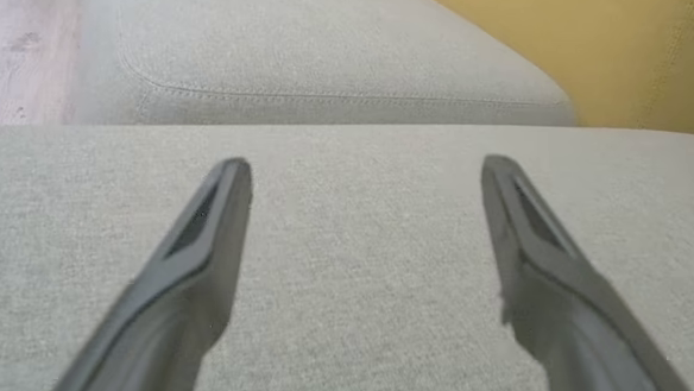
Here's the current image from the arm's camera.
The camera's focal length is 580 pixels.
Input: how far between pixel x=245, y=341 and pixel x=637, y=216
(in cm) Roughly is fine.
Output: about 25 cm
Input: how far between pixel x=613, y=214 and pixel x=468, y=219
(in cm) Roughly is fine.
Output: about 10 cm
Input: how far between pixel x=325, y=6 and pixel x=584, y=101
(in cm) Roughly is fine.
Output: about 36 cm
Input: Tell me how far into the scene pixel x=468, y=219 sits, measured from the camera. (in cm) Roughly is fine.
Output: about 30 cm
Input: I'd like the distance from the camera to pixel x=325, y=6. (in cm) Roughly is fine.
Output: about 69 cm
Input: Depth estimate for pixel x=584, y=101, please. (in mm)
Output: about 751 mm
